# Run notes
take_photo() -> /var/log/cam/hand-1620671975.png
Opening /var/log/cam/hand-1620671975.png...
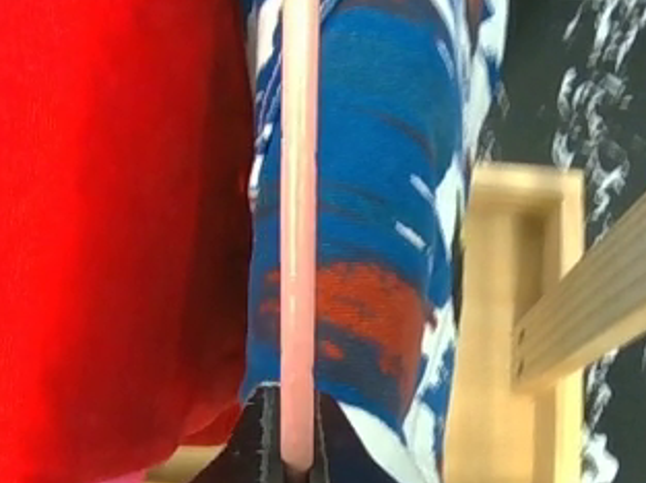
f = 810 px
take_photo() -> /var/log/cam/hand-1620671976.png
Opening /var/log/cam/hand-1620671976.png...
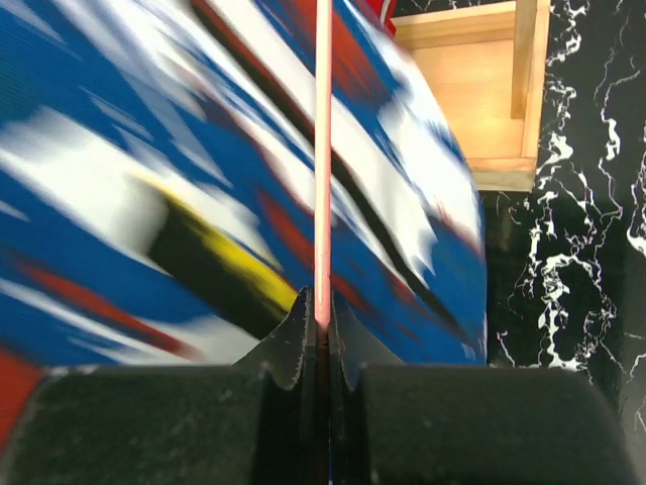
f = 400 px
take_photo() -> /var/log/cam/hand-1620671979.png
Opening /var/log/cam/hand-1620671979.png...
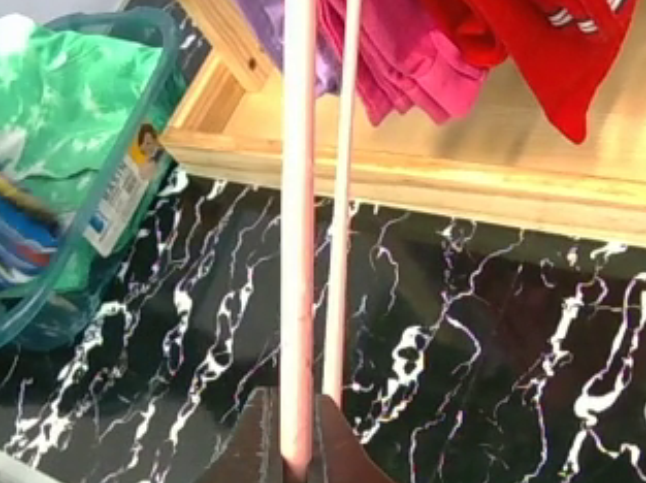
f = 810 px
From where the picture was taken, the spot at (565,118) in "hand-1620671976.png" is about nineteen inches away.
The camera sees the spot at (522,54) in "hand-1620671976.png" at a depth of fifteen inches.
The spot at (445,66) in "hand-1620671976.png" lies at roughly twenty-two inches from the camera.
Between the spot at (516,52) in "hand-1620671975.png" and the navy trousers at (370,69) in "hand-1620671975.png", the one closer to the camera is the navy trousers at (370,69) in "hand-1620671975.png".
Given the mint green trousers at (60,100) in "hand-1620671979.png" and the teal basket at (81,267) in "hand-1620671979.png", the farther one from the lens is the mint green trousers.
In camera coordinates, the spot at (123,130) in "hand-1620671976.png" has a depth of five inches.
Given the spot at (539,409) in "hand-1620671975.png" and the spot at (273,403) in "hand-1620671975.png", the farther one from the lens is the spot at (539,409) in "hand-1620671975.png".
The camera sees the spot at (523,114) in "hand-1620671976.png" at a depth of nineteen inches.
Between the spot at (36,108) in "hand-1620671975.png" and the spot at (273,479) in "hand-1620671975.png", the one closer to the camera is the spot at (273,479) in "hand-1620671975.png".
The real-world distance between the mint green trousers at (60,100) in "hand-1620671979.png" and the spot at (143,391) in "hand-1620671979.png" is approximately thirteen inches.
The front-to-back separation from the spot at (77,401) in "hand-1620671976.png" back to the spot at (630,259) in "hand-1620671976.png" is fifteen inches.
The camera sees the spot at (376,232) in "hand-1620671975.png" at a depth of eight inches.
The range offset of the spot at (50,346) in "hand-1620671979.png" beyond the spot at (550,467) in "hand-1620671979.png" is nine inches.
